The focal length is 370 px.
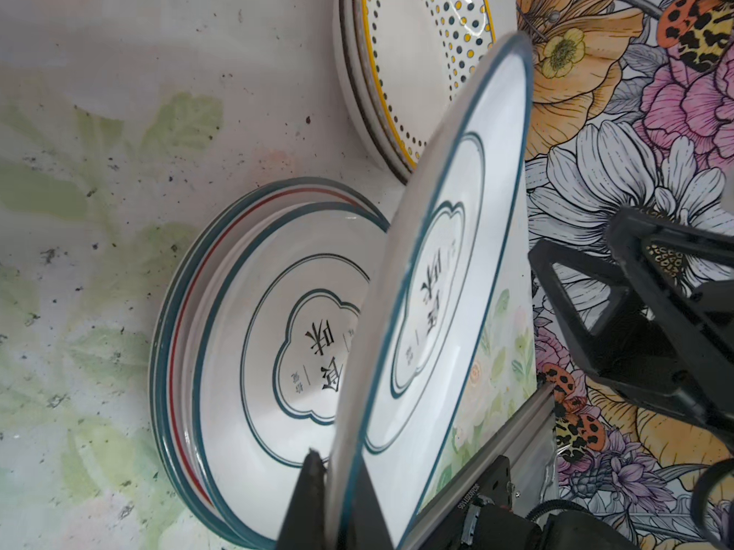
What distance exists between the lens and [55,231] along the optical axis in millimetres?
147

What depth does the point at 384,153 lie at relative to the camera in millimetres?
251

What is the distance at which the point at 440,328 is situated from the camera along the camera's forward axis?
5.90 inches

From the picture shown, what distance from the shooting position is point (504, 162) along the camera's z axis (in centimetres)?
13.9

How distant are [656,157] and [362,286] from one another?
20.12 inches

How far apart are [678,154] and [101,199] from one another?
655 millimetres

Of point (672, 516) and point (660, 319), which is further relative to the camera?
point (672, 516)

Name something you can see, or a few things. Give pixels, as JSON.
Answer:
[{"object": "teal-ringed plate", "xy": [442, 266]}]

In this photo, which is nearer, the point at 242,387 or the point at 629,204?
the point at 242,387

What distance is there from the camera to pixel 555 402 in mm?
665

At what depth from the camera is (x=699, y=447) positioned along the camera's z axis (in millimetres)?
553

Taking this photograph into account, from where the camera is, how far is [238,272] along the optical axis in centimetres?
17.2

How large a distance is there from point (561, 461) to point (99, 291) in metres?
0.746

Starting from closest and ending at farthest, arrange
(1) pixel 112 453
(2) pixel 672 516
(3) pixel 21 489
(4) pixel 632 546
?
(3) pixel 21 489 → (1) pixel 112 453 → (4) pixel 632 546 → (2) pixel 672 516

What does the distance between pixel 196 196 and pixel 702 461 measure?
711 millimetres

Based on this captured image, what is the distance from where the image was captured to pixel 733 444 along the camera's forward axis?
0.200m

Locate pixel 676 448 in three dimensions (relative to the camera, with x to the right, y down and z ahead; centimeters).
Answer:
(43.4, 23.0, 56.8)

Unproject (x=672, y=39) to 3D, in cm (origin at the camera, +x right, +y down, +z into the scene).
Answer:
(39.6, -28.9, 51.0)
